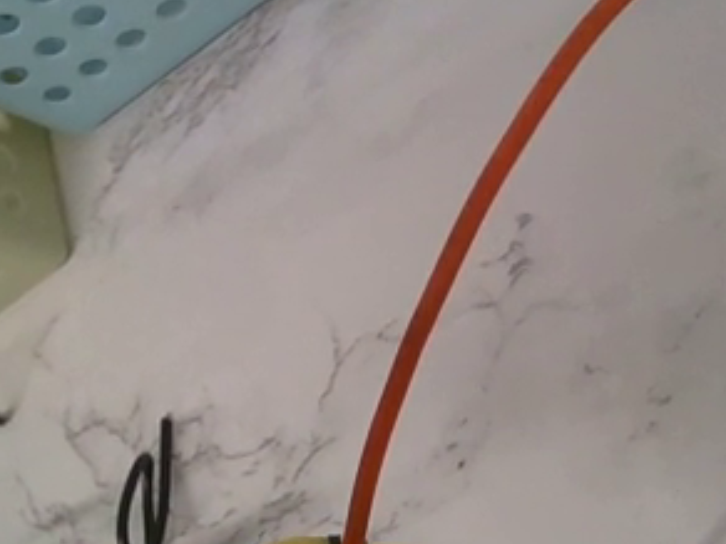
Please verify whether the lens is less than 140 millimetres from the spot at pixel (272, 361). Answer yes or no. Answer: No.
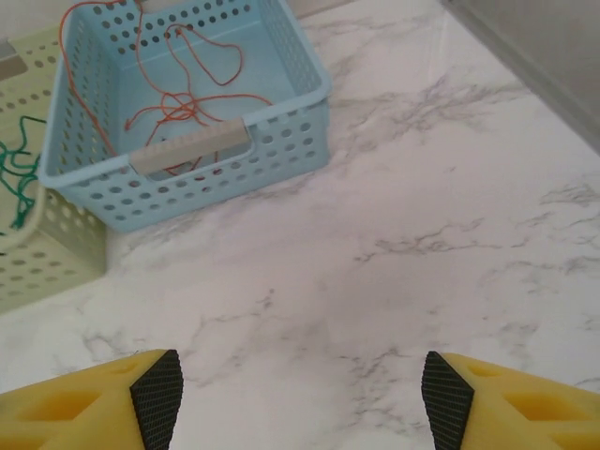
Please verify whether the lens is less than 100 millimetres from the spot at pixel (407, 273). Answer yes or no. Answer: No.
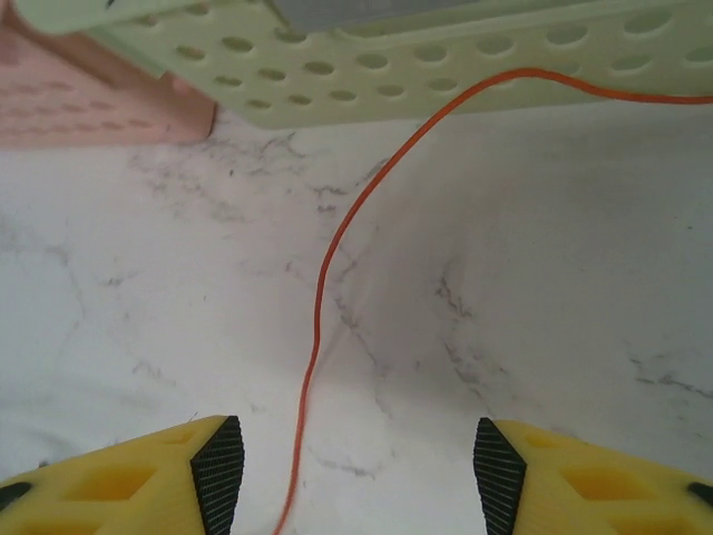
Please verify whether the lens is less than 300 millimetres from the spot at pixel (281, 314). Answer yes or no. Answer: Yes.
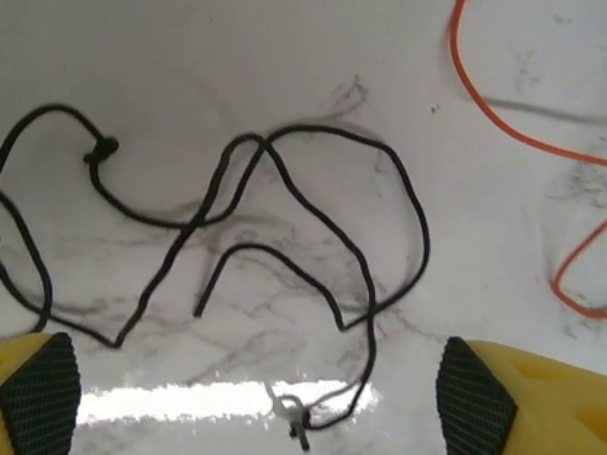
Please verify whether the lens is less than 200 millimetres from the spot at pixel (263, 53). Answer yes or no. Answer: Yes.
